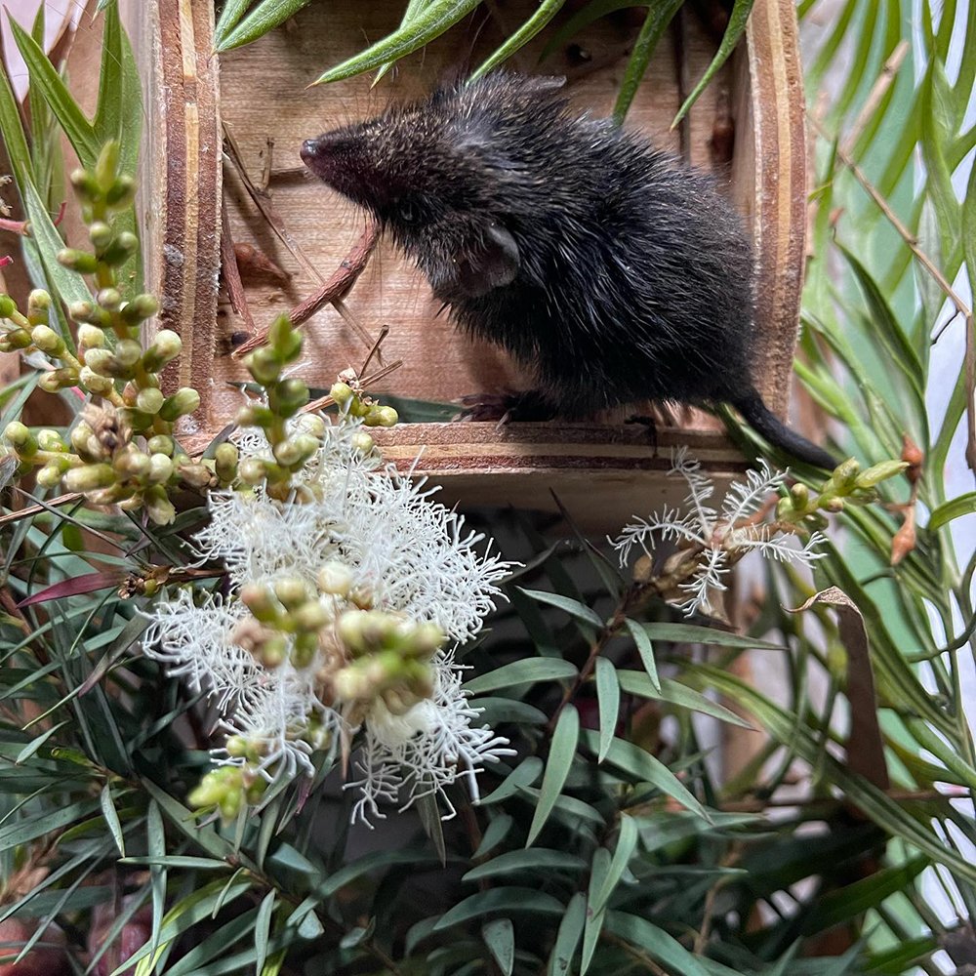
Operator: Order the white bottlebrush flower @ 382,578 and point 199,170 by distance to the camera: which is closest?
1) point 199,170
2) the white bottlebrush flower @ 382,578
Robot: 2
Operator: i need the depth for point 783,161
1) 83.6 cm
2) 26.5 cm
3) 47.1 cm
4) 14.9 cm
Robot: 2
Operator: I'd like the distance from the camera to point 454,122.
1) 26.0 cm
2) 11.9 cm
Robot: 1
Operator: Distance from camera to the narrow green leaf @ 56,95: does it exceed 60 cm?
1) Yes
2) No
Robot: 2
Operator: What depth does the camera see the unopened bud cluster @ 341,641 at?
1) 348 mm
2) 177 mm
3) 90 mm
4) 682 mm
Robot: 2
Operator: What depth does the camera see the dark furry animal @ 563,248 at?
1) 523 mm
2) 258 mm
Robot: 2
